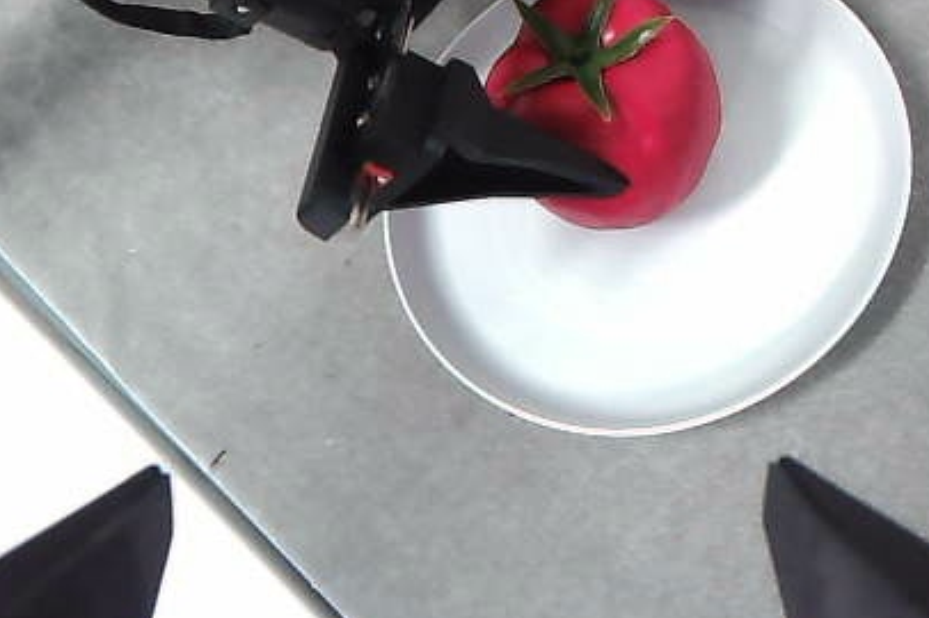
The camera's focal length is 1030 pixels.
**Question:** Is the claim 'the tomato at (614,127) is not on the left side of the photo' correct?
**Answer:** yes

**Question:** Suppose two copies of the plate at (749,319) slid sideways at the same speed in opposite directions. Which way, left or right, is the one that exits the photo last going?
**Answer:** left

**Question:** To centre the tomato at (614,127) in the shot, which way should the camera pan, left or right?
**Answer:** right

